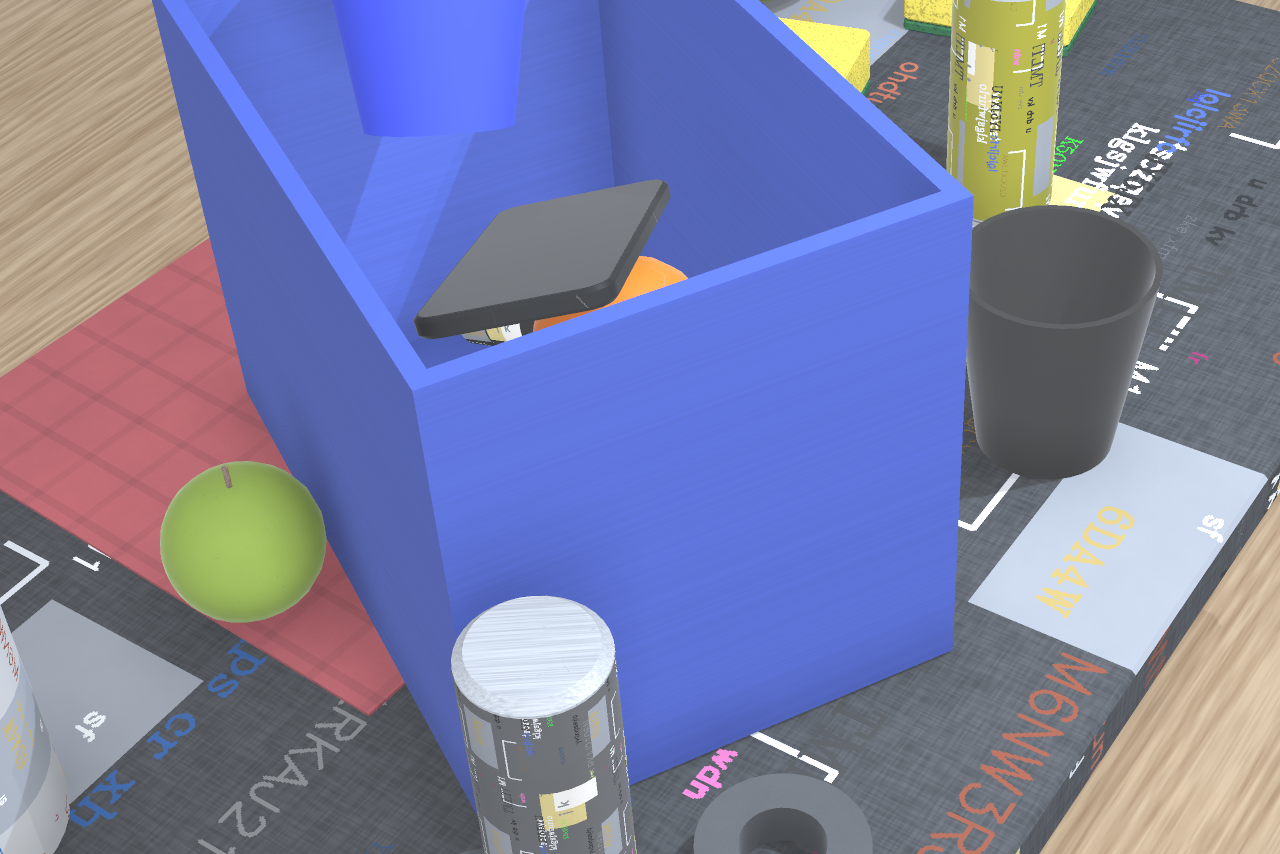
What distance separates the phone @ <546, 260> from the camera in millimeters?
781
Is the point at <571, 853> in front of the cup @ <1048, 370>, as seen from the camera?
Yes
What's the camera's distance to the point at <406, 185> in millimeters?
959
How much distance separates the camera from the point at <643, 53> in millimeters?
917
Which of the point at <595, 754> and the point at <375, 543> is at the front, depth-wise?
point at <595, 754>
